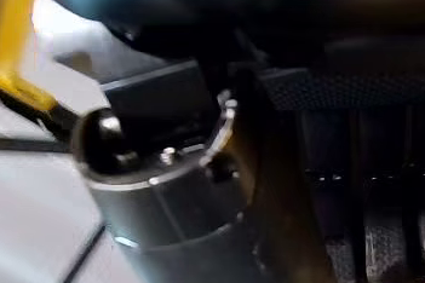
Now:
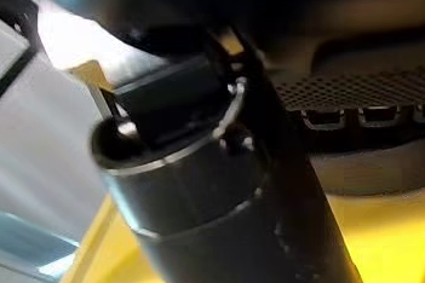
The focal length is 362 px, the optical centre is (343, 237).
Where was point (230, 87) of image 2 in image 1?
on the gripper
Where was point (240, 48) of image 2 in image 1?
on the gripper
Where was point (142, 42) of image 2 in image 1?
on the gripper
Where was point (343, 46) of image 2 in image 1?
on the gripper
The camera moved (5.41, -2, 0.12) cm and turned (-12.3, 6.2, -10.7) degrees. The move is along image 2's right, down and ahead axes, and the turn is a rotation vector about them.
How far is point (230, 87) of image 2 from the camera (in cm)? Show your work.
Match in image 1: it moves with the camera, so can't triangulate
Estimated depth ~ 5.4 cm
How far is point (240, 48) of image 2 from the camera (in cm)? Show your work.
Match in image 1: it moves with the camera, so can't triangulate
Estimated depth ~ 5.3 cm
